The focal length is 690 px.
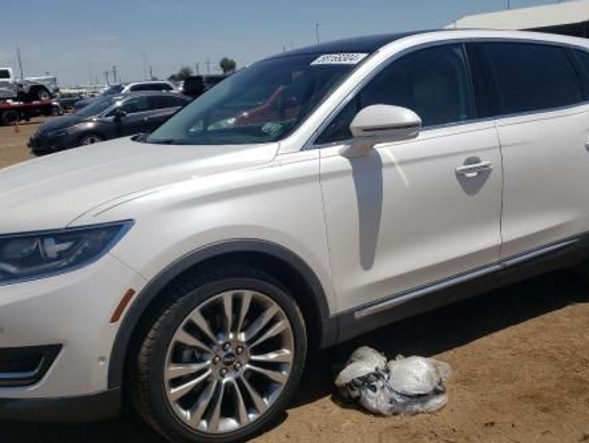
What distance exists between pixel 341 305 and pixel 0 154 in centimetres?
1672

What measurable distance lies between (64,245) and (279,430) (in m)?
1.32

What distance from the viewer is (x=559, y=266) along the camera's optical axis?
418 cm

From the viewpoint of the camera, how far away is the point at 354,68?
3449 millimetres

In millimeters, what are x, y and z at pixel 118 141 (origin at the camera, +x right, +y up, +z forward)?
(-1067, 485, 4224)

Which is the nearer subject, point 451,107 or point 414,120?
point 414,120

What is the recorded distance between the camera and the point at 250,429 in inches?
121

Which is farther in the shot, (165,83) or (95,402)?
(165,83)

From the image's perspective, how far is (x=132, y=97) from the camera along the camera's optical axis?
1703 cm

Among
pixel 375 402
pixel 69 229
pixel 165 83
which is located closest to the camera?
pixel 69 229

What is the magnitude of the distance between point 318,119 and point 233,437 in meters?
1.49

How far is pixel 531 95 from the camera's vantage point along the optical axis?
13.2 feet

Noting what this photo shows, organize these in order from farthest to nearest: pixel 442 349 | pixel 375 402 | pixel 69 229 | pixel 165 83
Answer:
pixel 165 83 > pixel 442 349 > pixel 375 402 > pixel 69 229

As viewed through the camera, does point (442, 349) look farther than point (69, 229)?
Yes

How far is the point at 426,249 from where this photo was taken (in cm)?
348

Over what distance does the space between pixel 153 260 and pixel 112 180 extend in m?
0.45

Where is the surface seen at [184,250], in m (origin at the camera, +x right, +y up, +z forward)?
(-0.44, -0.12, 2.76)

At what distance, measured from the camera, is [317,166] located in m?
3.13

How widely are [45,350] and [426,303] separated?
6.09 ft

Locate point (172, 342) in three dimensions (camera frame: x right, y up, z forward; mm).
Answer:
(-494, -489, 2790)

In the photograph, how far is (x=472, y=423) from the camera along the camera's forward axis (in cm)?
315

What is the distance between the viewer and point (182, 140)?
12.2 ft

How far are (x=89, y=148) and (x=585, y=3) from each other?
4503cm
